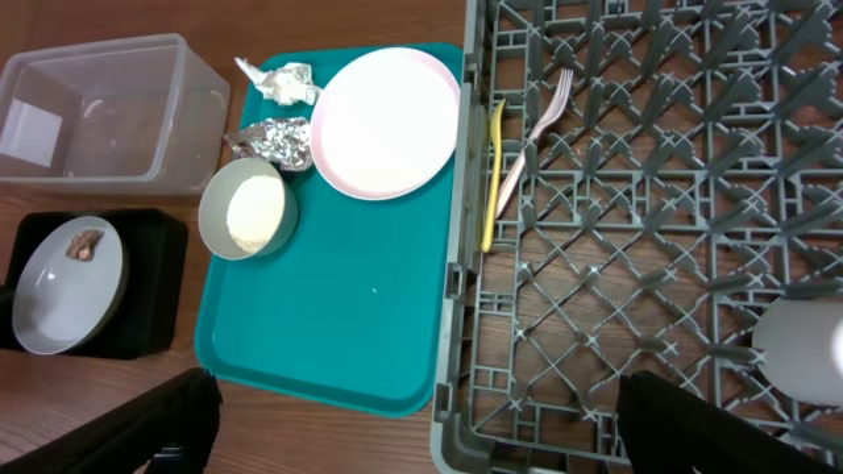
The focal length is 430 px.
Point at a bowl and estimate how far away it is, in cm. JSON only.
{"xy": [244, 169], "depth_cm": 50.9}
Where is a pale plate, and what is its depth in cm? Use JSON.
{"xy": [387, 105], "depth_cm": 50.5}
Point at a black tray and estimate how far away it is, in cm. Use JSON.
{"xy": [136, 335], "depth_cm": 55.0}
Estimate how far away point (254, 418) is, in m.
0.48
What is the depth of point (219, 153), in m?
0.57
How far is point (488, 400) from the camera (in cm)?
40.3
